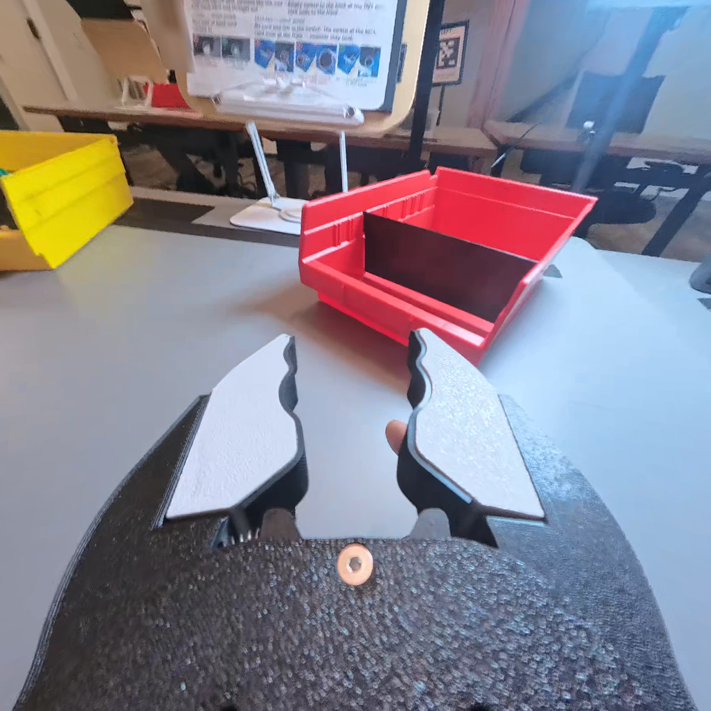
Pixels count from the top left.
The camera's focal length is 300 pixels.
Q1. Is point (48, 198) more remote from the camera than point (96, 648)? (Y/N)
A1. Y

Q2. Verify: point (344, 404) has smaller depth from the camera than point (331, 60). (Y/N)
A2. Y

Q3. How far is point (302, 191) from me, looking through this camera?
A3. about 2154 mm

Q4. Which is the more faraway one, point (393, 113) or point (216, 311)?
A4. point (393, 113)

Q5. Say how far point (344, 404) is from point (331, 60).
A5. about 446 mm

